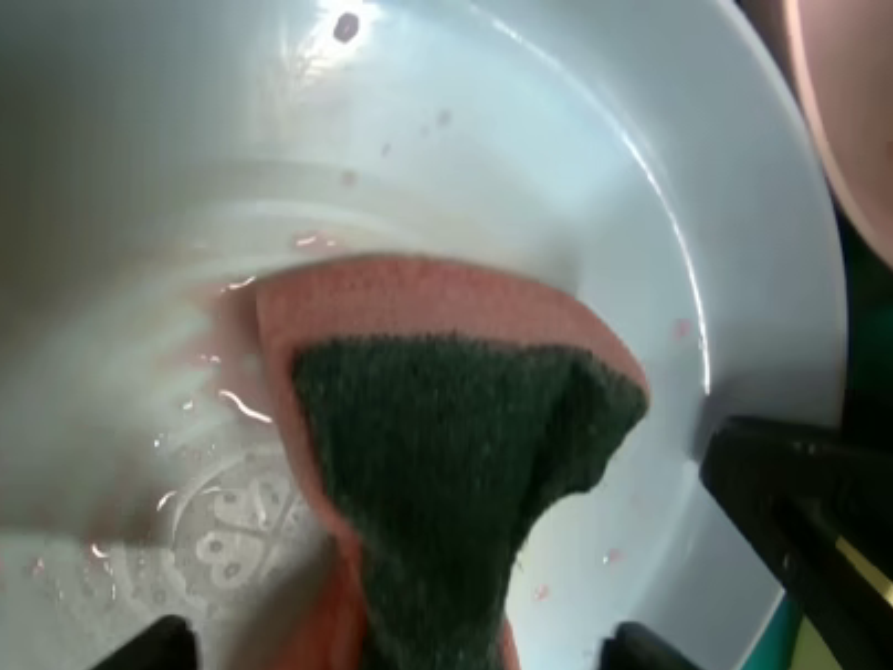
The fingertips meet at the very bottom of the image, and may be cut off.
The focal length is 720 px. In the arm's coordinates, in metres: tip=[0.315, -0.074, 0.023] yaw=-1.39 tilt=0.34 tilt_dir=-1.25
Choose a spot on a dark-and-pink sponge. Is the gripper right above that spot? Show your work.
Dark-and-pink sponge: pixel (443, 487)
Going straight down, the gripper lands at: (393, 654)
Error right in the image ~ 0.005 m
Error up in the image ~ 0.027 m
Image right, in the arm's axes = (cos(yaw), sin(yaw)) = (cos(-1.39), sin(-1.39)) = (0.180, -0.984)
Image up, in the arm's axes = (-sin(yaw), cos(yaw)) = (0.984, 0.180)
Move = error right * image right + error up * image up = 0.005 * (0.180, -0.984) + 0.027 * (0.984, 0.180) = (0.027, 0.000) m
Target = tip + move = (0.315, -0.074) + (0.027, 0.000) = (0.342, -0.074) m
Distance to move = sqrt(0.027**2 + 0.000**2) = 0.027 m
Lined up (within 0.02 m)? 0.027 >= 0.02, so no
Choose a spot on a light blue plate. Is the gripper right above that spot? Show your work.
Light blue plate: pixel (23, 264)
Going straight down, the gripper lands at: (393, 654)
Error right in the image ~ -0.039 m
Error up in the image ~ 0.049 m
Image right, in the arm's axes = (cos(yaw), sin(yaw)) = (cos(-1.39), sin(-1.39)) = (0.180, -0.984)
Image up, in the arm's axes = (-sin(yaw), cos(yaw)) = (0.984, 0.180)
Move = error right * image right + error up * image up = -0.039 * (0.180, -0.984) + 0.049 * (0.984, 0.180) = (0.041, 0.047) m
Target = tip + move = (0.315, -0.074) + (0.041, 0.047) = (0.356, -0.027) m
Distance to move = sqrt(0.041**2 + 0.047**2) = 0.062 m
Lined up (within 0.02 m)? 0.062 >= 0.02, so no
